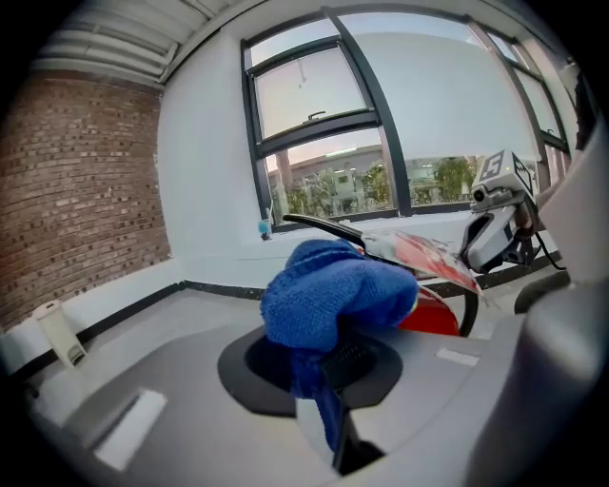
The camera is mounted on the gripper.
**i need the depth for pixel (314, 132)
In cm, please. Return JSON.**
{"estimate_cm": 81.7}

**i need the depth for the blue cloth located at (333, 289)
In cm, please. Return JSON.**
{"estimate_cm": 6.9}

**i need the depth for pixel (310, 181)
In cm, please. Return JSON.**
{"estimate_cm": 98.4}

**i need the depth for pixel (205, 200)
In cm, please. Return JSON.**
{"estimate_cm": 89.0}

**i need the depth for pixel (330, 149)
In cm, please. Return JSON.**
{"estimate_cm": 88.5}

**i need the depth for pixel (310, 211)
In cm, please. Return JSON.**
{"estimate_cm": 103.5}

